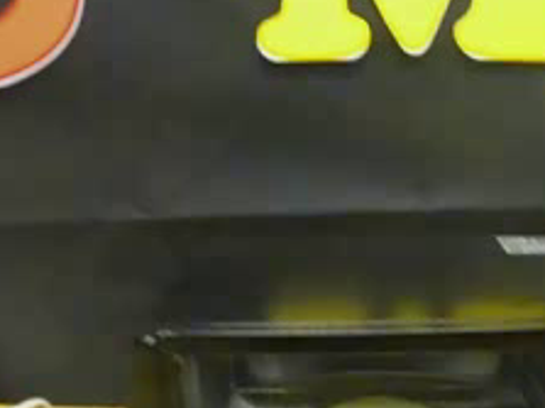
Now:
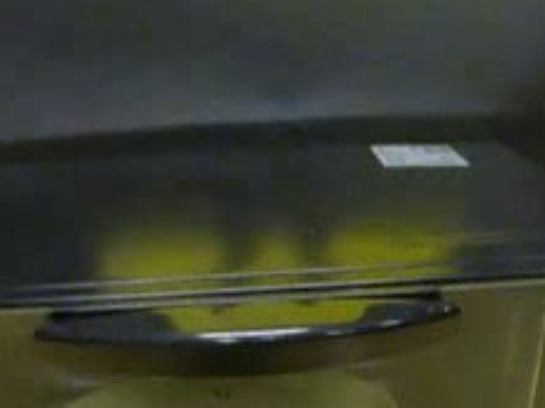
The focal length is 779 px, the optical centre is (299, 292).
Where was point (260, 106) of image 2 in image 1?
[408, 197]
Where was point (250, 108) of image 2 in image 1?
[400, 198]
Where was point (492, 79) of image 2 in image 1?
out of view
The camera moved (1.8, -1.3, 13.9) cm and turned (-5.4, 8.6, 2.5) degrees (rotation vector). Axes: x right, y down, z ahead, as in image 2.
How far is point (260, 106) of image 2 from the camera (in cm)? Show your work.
Same point in image 1: (408, 197)
Lens distortion: too large to triangulate
Estimated depth ≈ 55.3 cm
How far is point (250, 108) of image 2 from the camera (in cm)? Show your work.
Same point in image 1: (400, 198)
Lens distortion: too large to triangulate
Estimated depth ≈ 55.2 cm
